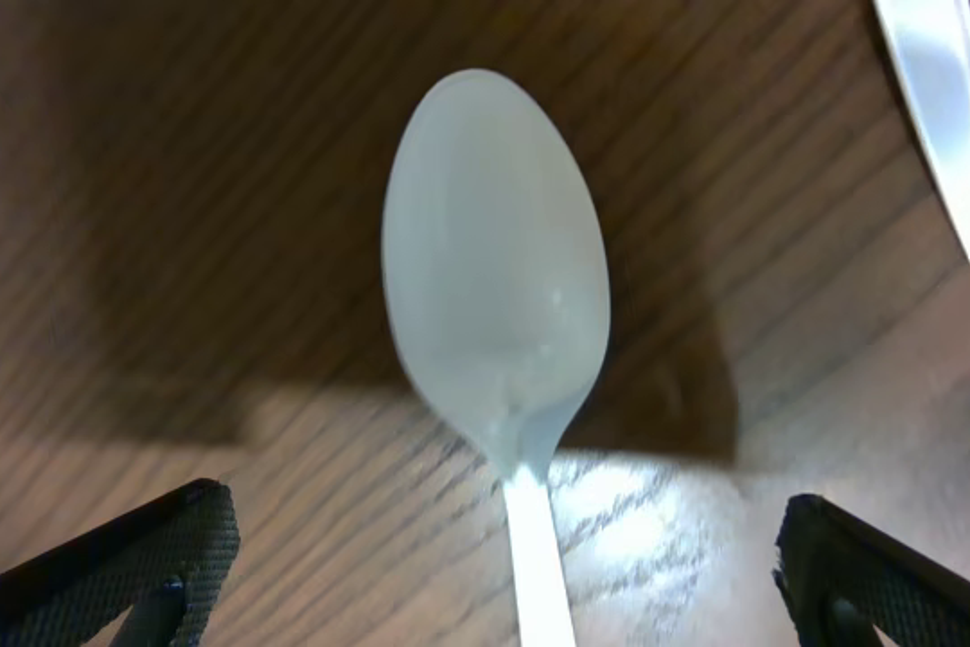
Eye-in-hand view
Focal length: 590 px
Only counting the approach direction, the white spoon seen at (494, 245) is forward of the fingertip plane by 2.3 cm.
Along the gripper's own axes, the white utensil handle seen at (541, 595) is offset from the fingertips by 0.8 cm to the right, 2.9 cm down and 1.2 cm forward.
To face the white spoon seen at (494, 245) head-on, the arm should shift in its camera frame up.
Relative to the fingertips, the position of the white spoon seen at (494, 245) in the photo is higher.
